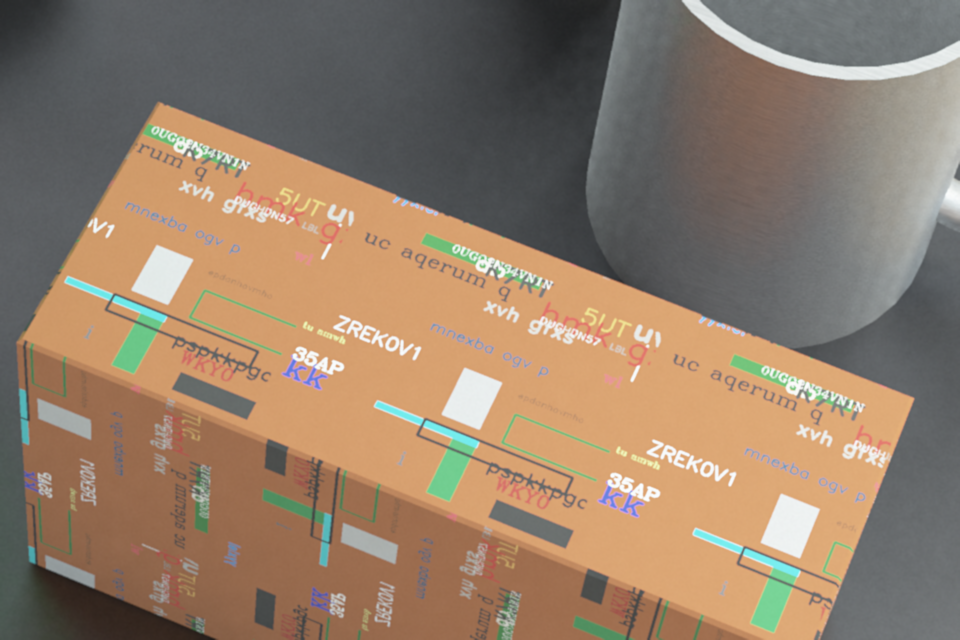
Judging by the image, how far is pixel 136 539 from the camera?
0.65 m

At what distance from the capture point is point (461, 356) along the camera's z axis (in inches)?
24.09

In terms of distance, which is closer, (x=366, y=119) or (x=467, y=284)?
(x=467, y=284)

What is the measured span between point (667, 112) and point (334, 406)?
111mm

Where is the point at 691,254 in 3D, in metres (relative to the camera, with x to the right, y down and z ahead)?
(0.045, -0.014, 0.701)

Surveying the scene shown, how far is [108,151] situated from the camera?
0.74 metres

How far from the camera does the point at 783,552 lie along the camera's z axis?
59.6cm

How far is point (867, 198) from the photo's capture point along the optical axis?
26.64 inches

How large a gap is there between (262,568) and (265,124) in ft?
0.46

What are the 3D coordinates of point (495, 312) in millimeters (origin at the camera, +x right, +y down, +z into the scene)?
(3, -1, 618)

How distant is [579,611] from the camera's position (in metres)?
0.60

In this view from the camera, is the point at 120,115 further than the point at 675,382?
Yes

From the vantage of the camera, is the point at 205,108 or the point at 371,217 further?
the point at 205,108

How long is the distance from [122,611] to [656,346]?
5.26 inches

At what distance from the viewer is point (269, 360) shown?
60.8 centimetres

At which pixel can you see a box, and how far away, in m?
(416,424), 0.603 m

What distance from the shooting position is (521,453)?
602 millimetres
